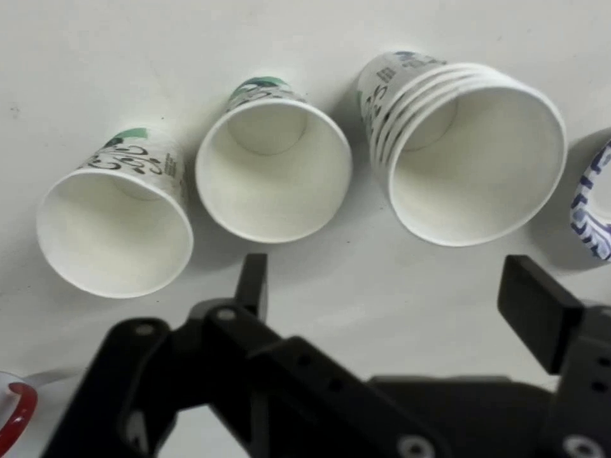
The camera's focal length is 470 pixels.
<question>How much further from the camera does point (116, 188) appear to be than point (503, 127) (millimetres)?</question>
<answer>97 millimetres</answer>
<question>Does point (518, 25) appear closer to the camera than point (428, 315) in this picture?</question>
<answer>yes</answer>
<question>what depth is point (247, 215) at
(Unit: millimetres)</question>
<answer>294 millimetres</answer>
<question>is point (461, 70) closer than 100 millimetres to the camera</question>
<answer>no</answer>
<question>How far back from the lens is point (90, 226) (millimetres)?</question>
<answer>311 millimetres</answer>
